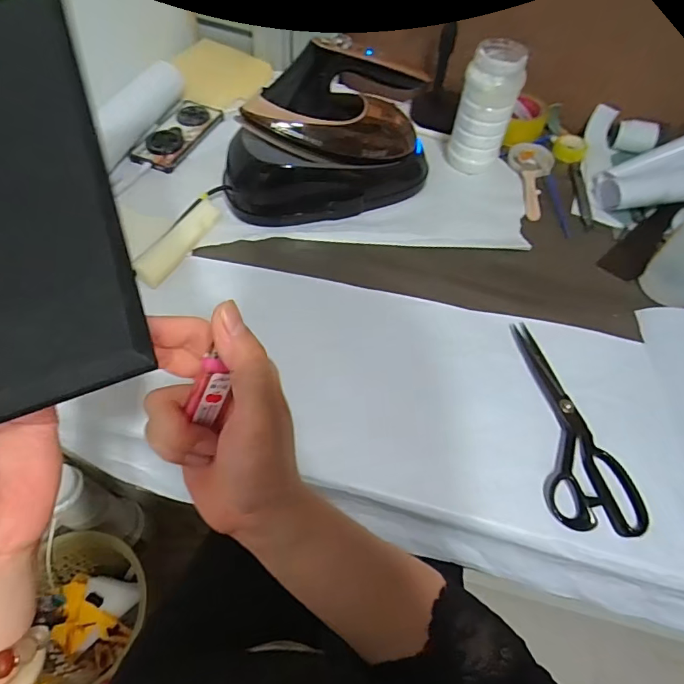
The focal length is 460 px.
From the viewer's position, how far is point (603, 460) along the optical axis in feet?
1.57

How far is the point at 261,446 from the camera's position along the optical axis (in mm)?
226

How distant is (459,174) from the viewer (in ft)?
2.40

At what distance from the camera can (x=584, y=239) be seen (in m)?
0.65

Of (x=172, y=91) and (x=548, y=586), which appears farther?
(x=172, y=91)

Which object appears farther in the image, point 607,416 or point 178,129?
point 178,129

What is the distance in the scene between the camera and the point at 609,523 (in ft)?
1.49

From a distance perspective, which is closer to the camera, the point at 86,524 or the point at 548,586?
the point at 548,586

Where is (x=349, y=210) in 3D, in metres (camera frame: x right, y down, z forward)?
(0.011, -0.190, 0.669)

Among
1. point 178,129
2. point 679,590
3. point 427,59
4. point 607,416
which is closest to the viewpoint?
point 679,590

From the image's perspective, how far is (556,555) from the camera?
1.482ft

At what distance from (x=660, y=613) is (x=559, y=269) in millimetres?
406

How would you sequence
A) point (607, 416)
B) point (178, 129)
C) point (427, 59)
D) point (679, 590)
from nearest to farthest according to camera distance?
point (679, 590) < point (607, 416) < point (178, 129) < point (427, 59)

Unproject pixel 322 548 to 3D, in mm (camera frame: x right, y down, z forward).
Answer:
(-11, 118, 266)

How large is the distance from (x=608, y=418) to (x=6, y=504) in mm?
656

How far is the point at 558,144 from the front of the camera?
2.571 ft

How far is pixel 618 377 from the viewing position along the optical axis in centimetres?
62.5

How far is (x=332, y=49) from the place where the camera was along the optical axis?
0.56 m

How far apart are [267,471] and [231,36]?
0.89m

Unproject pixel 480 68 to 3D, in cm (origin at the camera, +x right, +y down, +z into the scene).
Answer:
(18.9, -37.3, 63.4)

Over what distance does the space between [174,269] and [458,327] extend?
0.36 metres

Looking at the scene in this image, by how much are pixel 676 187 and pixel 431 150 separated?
35.5cm

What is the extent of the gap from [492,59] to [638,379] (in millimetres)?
467
